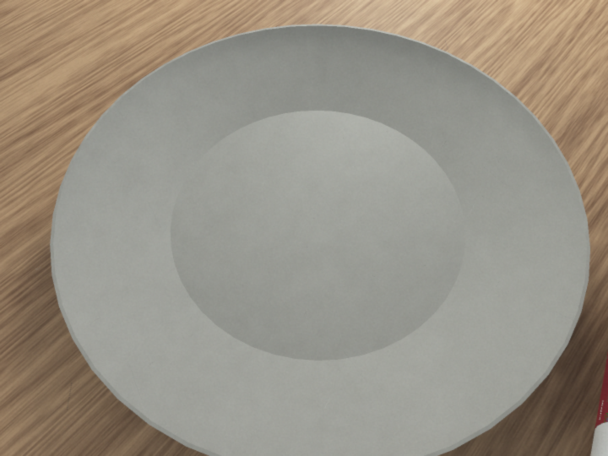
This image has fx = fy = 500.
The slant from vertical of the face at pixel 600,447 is 3 deg.
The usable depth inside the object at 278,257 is 3 centimeters.
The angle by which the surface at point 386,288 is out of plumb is 90 deg.
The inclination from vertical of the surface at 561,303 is 57 deg.
